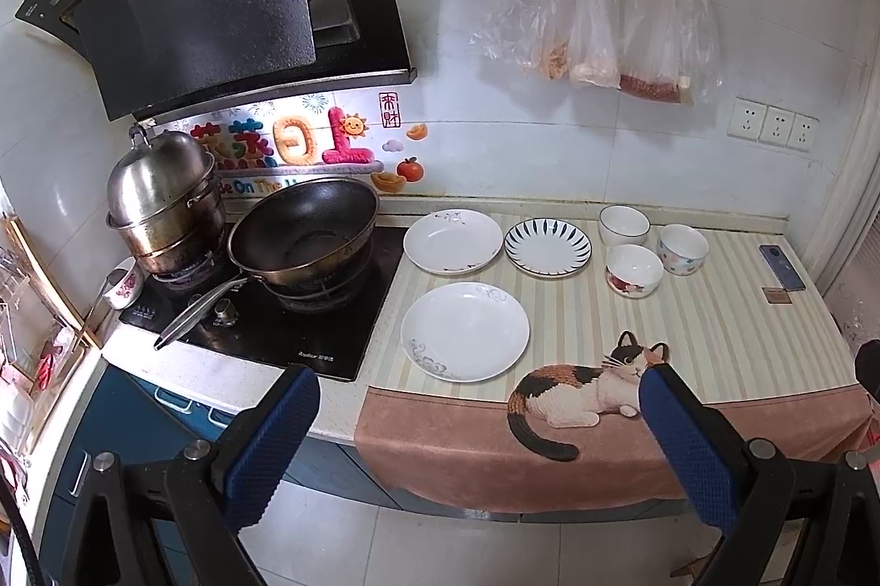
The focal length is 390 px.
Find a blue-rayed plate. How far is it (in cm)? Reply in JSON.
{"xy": [547, 247], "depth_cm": 81.4}
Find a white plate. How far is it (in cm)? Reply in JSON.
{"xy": [464, 331], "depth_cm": 65.8}
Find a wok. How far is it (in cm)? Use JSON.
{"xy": [303, 233], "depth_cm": 77.1}
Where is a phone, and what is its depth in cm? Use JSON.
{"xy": [782, 266], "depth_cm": 73.9}
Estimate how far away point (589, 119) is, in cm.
73.9
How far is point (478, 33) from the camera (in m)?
0.593
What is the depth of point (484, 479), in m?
0.531
